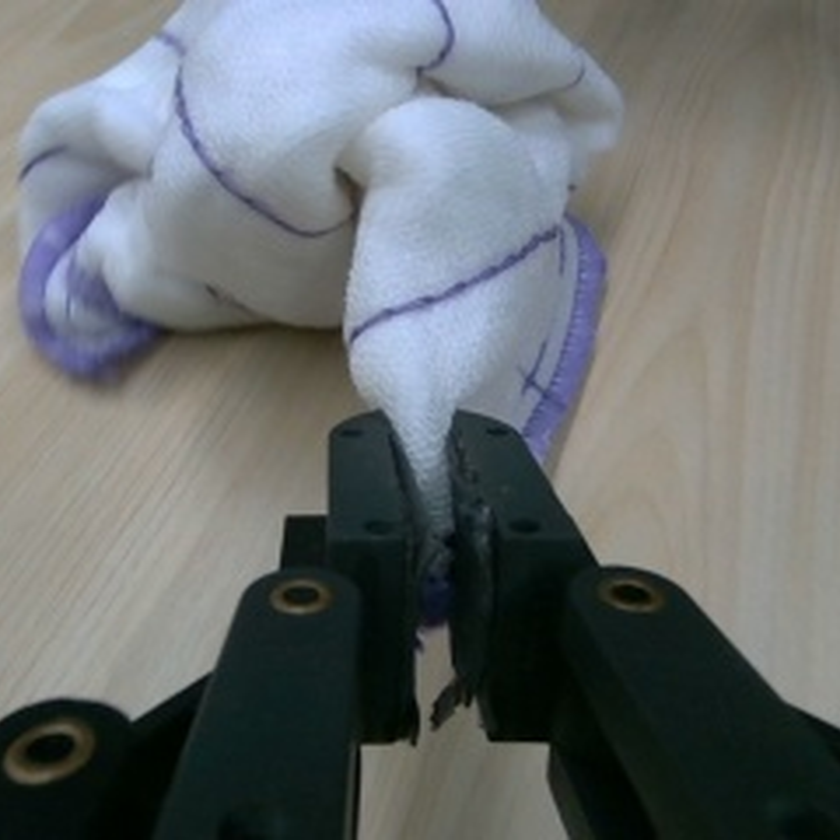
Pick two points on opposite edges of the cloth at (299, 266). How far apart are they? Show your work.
Real span ≈ 12.4 cm
Edge pixels: (26, 266), (603, 266)
Span in the image = 603 - 26 = 577 px
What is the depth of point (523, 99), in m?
0.13
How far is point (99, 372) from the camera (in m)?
0.16
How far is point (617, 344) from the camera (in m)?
0.17
